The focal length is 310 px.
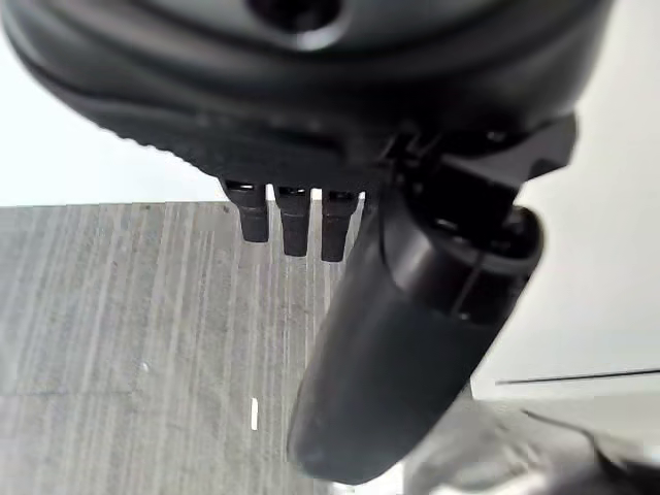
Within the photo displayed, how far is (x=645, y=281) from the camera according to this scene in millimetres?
254

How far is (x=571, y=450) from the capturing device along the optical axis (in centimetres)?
9.4

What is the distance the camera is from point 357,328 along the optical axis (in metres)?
0.066

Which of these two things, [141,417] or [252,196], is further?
[141,417]

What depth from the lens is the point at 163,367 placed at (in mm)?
659

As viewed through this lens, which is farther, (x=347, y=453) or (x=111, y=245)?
(x=111, y=245)

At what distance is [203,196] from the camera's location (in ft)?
2.607

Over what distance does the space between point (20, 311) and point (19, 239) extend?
0.610 ft

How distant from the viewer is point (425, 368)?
6.5 cm

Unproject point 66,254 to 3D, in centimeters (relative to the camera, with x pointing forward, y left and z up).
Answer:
(74.4, 65.4, 1.0)

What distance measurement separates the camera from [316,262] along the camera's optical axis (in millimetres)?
745

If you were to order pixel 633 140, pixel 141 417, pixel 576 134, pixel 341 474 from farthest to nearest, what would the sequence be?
pixel 141 417, pixel 633 140, pixel 341 474, pixel 576 134

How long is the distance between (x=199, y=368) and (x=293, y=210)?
2.151 ft

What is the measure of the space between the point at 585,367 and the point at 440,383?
363 mm

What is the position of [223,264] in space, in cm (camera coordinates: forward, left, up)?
(74.2, 28.4, -1.4)

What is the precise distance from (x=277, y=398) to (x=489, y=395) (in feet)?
1.355

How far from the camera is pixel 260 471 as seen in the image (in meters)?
0.598

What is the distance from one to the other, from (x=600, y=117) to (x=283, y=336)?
620 mm

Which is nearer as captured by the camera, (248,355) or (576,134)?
(576,134)

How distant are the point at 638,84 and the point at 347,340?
331 mm

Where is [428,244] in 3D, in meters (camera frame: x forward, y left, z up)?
(0.052, -0.014, 0.002)

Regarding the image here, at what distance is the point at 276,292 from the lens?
28.36 inches

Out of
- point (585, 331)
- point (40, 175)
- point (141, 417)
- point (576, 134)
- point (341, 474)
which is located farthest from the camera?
point (40, 175)
